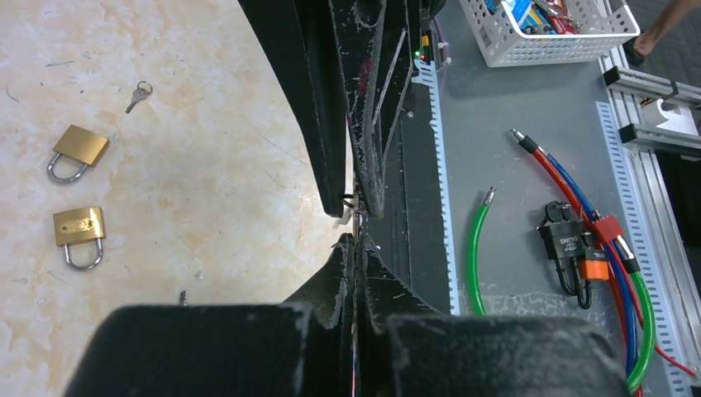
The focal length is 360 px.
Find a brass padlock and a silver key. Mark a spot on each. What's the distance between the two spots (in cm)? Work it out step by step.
Brass padlock: at (81, 145), depth ~ 35.0 cm
Silver key: at (142, 91), depth ~ 39.7 cm
Offset across the image ~ 7.5 cm
Depth offset = 39.7 - 35.0 = 4.7 cm
Distance = sqrt(offset across the image**2 + depth offset**2) = sqrt(7.5**2 + 4.7**2) = 8.9 cm
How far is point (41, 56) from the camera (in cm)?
37.4
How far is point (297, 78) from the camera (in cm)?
12.2
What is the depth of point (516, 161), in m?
0.55
